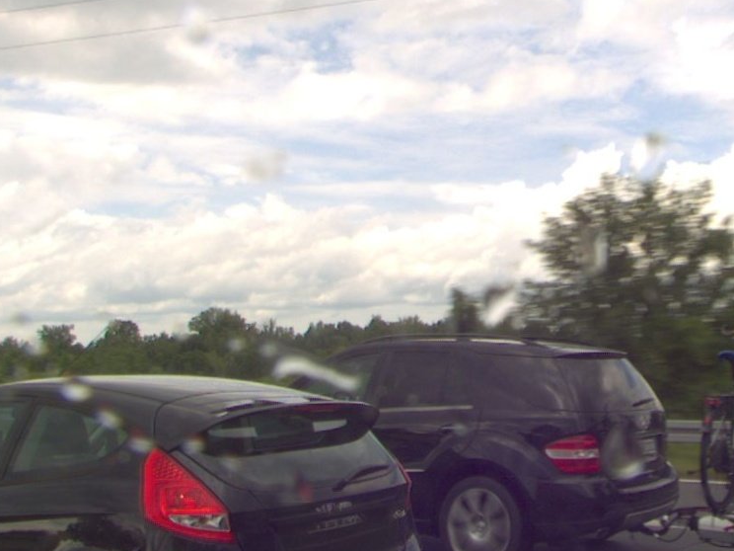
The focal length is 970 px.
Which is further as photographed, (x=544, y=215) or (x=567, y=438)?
(x=544, y=215)

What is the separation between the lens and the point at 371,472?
3250 mm

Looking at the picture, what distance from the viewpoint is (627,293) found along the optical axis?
18360mm

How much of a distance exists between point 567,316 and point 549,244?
1436mm

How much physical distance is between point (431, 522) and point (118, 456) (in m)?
2.36

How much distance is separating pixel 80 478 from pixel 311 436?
4.83 ft

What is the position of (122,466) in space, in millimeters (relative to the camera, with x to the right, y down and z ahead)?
(-1149, 883, 4770)

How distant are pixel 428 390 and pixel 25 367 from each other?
3561 cm

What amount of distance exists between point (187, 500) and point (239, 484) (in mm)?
387

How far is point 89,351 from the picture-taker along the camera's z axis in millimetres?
43806

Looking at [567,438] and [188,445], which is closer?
[188,445]

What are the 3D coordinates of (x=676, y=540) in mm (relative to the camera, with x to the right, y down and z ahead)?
(1989, 1633, 5947)

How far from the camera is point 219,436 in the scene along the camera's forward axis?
367 cm

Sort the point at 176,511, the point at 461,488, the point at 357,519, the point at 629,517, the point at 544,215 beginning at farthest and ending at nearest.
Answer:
the point at 544,215 > the point at 629,517 > the point at 176,511 > the point at 461,488 > the point at 357,519

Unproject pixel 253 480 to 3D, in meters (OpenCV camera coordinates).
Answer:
(-0.47, 0.82, 4.08)

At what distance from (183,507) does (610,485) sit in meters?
3.73

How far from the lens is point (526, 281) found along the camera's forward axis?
18.5 metres

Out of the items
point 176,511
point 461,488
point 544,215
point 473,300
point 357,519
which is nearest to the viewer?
point 357,519

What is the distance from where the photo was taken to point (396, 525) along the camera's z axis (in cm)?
315

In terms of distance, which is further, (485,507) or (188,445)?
(188,445)

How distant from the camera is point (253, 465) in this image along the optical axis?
407 centimetres

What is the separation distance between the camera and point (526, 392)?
7144 mm

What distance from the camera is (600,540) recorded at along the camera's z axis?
6311mm
